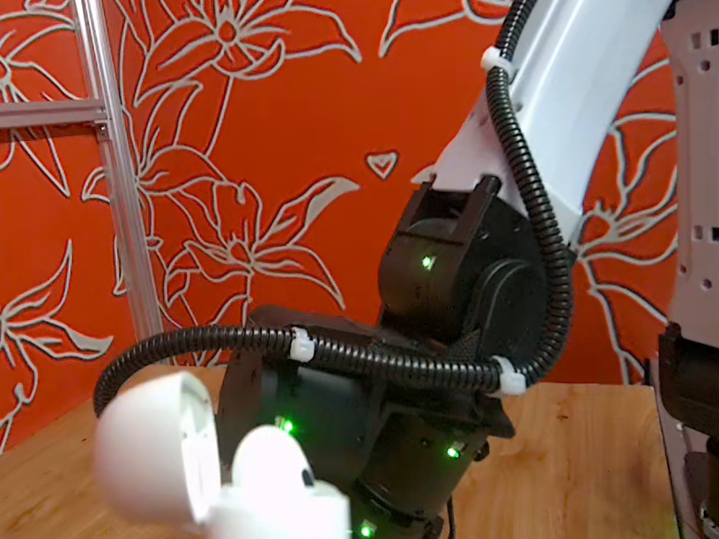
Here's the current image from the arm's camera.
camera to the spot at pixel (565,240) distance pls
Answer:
29.6 centimeters
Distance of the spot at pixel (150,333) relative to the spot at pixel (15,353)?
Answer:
25.8 centimeters
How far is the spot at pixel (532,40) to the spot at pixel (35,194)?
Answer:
73.2 centimeters
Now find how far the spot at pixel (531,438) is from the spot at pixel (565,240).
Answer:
35.9 centimeters
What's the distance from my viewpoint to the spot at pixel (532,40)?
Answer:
30.5 centimeters
